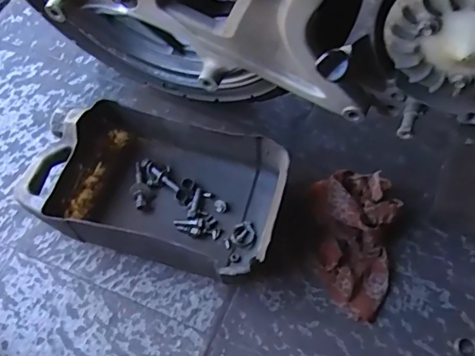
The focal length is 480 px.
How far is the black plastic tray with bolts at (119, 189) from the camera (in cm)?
63.2
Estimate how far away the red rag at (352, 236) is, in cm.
61.2
